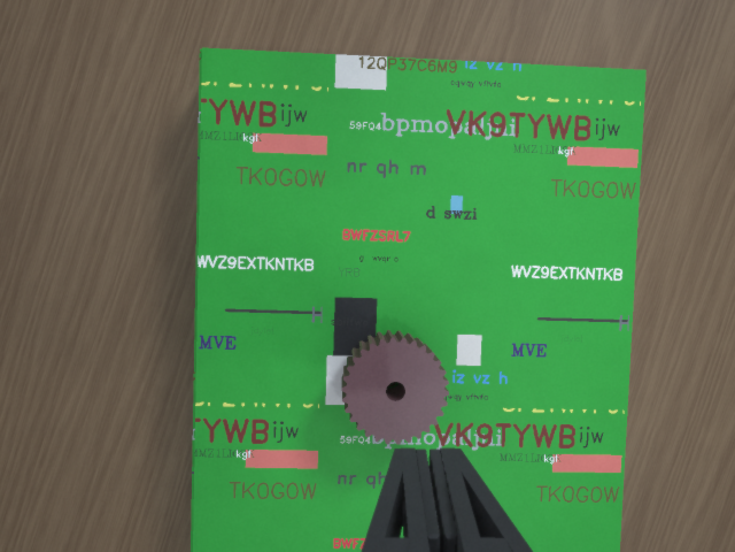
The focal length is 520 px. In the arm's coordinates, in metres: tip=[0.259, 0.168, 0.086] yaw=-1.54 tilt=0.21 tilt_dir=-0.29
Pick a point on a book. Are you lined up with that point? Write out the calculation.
Book: pixel (428, 251)
Spot straight below the gripper: (405, 413)
Gap right in the picture ~ 0.009 m
Gap up in the picture ~ 0.047 m
Picture right, in the arm's axes = (cos(yaw), sin(yaw)) = (cos(-1.54), sin(-1.54)) = (0.031, -1.000)
Picture up, in the arm's axes = (-sin(yaw), cos(yaw)) = (1.000, 0.031)
Move = gap right * picture right + gap up * picture up = 0.009 * (0.031, -1.000) + 0.047 * (1.000, 0.031) = (0.047, -0.008) m
Goal = tip + move = (0.259, 0.168) + (0.047, -0.008) = (0.306, 0.160) m
Length of the move = sqrt(0.047**2 + (-0.008)**2) = 0.048 m
Lined up (within 0.02 m)? 0.048 >= 0.02, so no
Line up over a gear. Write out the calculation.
Gear: pixel (400, 401)
Spot straight below the gripper: (405, 413)
Gap right in the picture ~ -0.001 m
Gap up in the picture ~ 0.003 m
Picture right, in the arm's axes = (cos(yaw), sin(yaw)) = (cos(-1.54), sin(-1.54)) = (0.031, -1.000)
Picture up, in the arm's axes = (-sin(yaw), cos(yaw)) = (1.000, 0.031)
Move = gap right * picture right + gap up * picture up = -0.001 * (0.031, -1.000) + 0.003 * (1.000, 0.031) = (0.003, 0.001) m
Goal = tip + move = (0.259, 0.168) + (0.003, 0.001) = (0.262, 0.169) m
Length of the move = sqrt(0.003**2 + 0.001**2) = 0.003 m
Lined up to begin with (within 0.02 m)? 0.003 < 0.02, so yes
